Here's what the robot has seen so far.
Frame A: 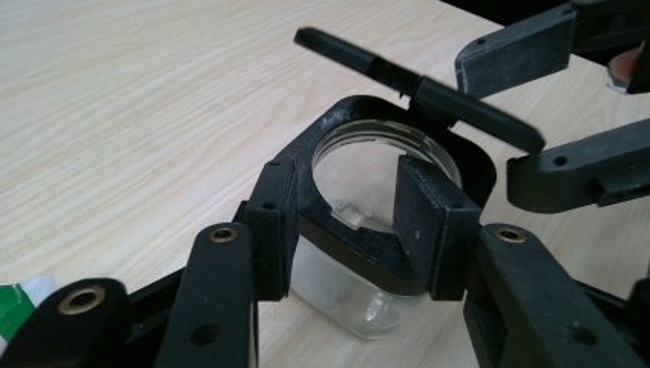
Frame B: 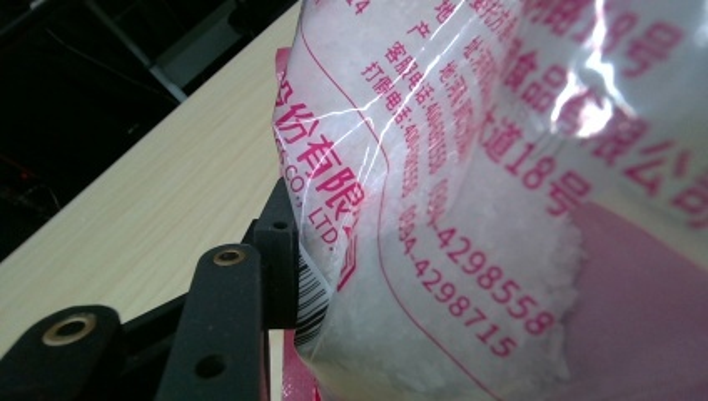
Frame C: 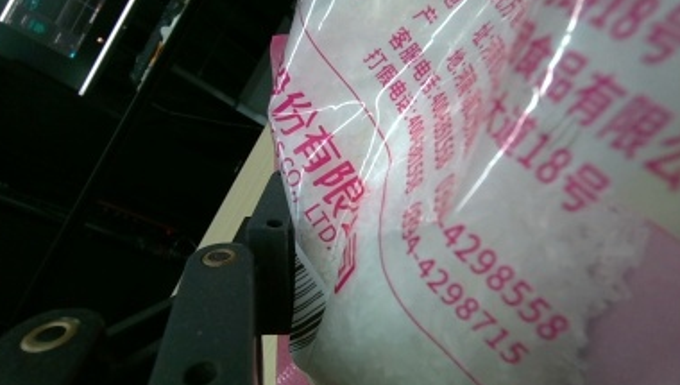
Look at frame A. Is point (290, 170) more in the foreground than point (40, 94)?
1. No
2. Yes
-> 2.
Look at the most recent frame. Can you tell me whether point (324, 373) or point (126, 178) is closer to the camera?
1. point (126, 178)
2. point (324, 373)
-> 2.
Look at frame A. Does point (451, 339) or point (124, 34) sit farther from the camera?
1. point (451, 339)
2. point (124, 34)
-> 2.
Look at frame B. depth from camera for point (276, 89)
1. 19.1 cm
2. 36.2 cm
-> 2.
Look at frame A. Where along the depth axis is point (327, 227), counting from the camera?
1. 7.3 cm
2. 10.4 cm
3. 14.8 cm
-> 2.
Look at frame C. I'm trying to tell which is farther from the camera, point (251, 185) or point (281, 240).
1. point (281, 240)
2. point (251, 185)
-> 2.
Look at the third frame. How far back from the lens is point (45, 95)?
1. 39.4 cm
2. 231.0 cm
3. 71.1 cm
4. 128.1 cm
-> 4.
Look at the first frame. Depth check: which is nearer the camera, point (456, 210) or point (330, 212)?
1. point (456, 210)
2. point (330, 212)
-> 1.
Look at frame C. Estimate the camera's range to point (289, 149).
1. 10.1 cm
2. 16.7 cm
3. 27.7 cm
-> 1.
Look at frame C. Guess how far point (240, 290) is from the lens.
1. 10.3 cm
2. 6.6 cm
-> 2.
